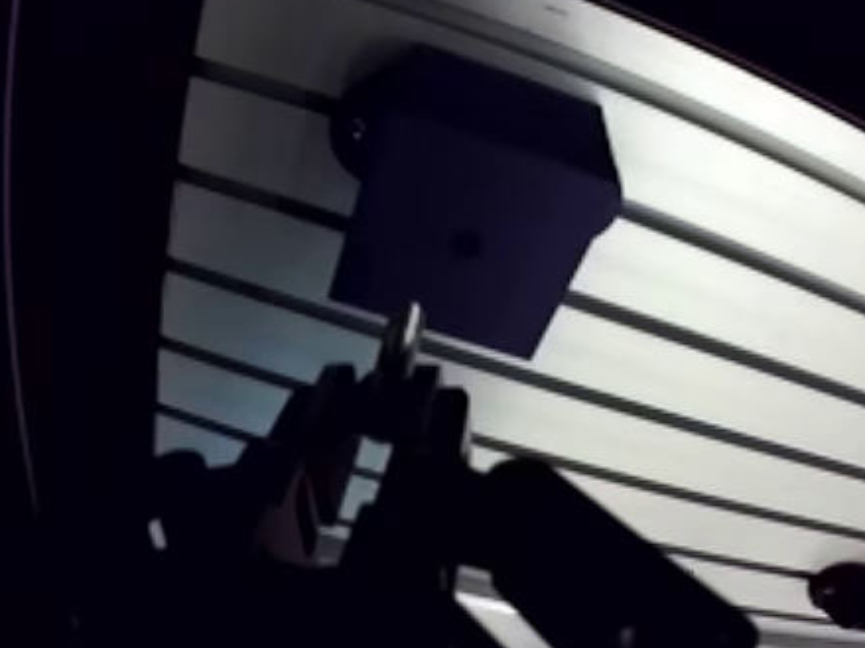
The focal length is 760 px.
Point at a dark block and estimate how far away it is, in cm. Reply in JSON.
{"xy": [473, 148], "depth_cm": 22.0}
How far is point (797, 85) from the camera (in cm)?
29.4
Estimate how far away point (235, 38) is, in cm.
26.5
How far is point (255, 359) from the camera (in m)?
0.360
